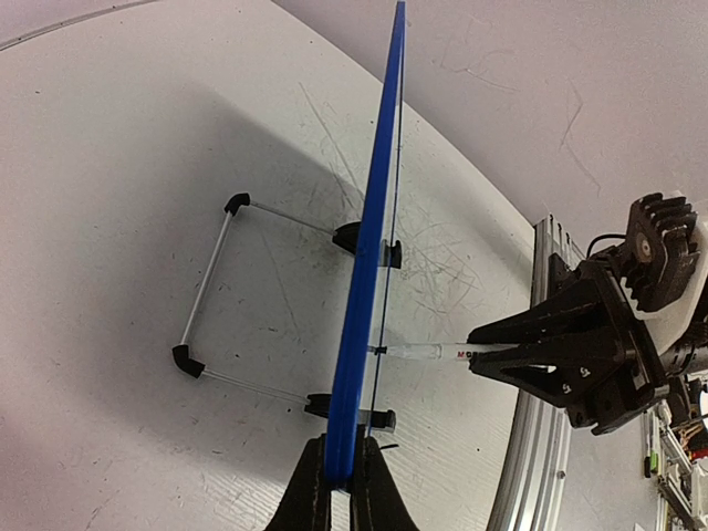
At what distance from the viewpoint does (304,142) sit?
1.348 feet

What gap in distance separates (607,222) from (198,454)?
0.74 m

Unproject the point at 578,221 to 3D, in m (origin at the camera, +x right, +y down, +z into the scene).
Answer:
(0.445, -0.070, 0.623)

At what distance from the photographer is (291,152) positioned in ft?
1.28

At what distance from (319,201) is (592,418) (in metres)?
0.30

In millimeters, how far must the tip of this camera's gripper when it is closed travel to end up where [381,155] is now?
86

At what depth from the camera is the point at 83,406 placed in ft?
0.60

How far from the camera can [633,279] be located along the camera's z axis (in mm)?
147

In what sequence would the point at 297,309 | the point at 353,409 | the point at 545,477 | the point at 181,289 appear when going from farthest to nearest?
the point at 545,477 > the point at 297,309 > the point at 181,289 > the point at 353,409

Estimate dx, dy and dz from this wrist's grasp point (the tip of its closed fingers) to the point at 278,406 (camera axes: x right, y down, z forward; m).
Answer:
(-0.048, 0.054, 0.160)

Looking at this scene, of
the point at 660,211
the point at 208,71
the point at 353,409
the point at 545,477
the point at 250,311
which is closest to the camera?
the point at 353,409

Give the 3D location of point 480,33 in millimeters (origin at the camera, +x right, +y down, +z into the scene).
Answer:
(218, -360, 503)

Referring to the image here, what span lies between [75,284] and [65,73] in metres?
0.24

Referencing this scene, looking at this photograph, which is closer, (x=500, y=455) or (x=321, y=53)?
(x=500, y=455)

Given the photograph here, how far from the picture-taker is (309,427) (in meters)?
0.26

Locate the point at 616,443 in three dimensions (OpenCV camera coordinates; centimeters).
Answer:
(46.1, 31.2, 46.9)

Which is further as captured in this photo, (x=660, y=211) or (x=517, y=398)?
(x=517, y=398)

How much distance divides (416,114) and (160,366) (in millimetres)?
545

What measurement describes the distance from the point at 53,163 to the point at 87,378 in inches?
7.09

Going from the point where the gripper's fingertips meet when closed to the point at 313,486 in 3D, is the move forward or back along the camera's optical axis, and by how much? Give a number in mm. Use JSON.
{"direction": "back", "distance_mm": 26}

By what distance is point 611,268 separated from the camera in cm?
19.5

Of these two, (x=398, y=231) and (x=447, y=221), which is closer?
(x=398, y=231)

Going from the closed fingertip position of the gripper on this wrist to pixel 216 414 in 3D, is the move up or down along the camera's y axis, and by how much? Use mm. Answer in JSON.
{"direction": "down", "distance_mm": 53}

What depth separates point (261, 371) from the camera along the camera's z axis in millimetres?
261

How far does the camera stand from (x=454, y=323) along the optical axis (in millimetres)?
393

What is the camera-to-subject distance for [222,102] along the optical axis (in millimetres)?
375

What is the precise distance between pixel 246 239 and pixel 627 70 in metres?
0.61
